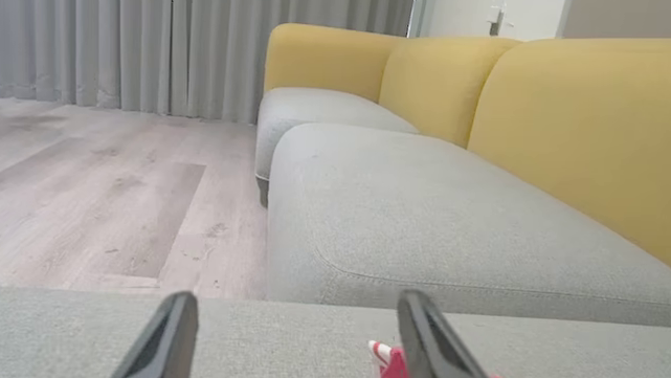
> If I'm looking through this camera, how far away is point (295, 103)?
Point (295, 103) sits about 80.6 inches away.
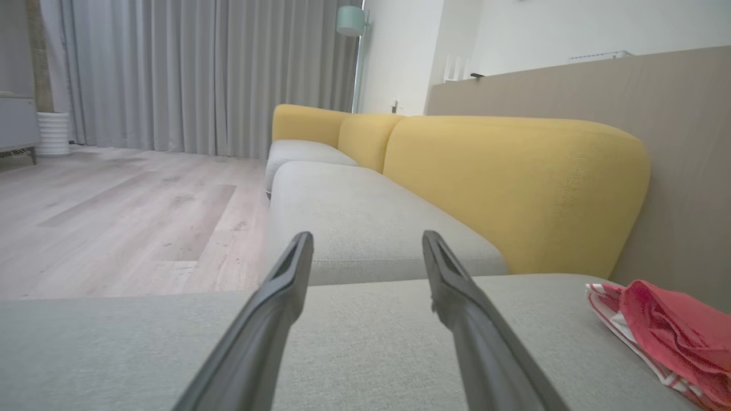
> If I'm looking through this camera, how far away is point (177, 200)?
Point (177, 200) sits about 64.7 inches away.
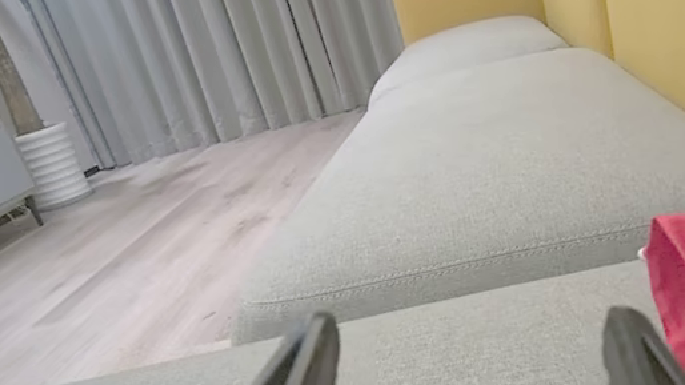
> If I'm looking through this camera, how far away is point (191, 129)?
Point (191, 129) sits about 157.3 inches away.
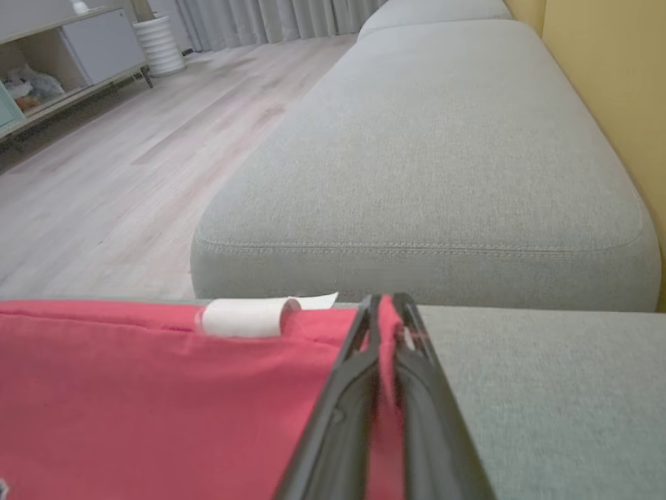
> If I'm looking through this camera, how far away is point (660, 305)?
Point (660, 305) sits about 13.8 inches away.
